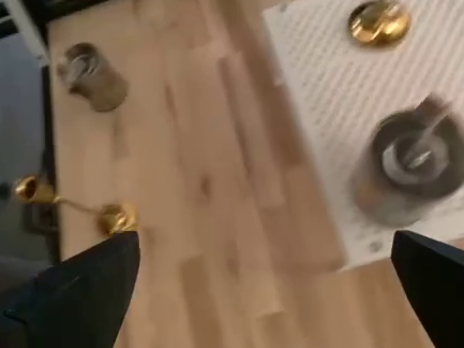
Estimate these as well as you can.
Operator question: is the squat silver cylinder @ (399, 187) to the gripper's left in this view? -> No
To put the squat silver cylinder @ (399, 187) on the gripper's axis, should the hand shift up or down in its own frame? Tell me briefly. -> You'd move down.
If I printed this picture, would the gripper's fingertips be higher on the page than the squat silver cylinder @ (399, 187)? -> No.
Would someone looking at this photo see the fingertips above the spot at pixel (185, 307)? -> Yes.
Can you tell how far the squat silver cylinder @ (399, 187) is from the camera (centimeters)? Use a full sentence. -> The distance from the camera to the squat silver cylinder @ (399, 187) is 25.5 cm.
